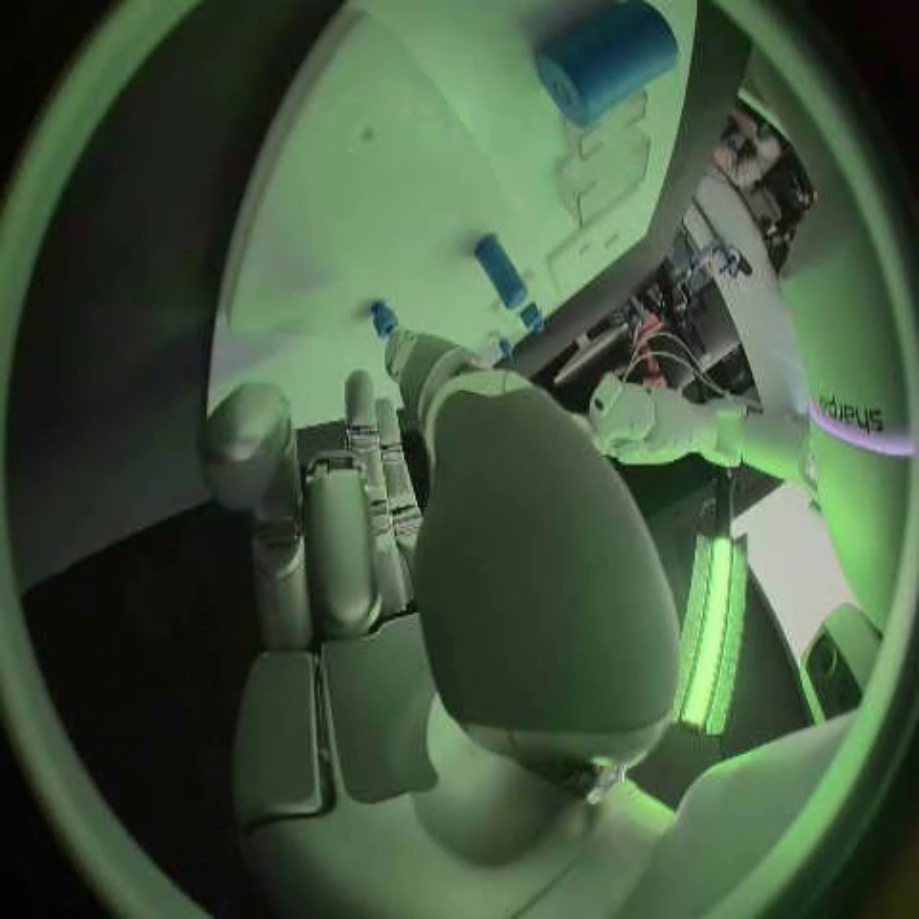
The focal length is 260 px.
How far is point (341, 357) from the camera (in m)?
0.17
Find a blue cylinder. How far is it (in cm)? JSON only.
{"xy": [489, 253], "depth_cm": 14.0}
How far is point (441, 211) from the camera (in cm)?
11.2
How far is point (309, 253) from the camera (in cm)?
8.8
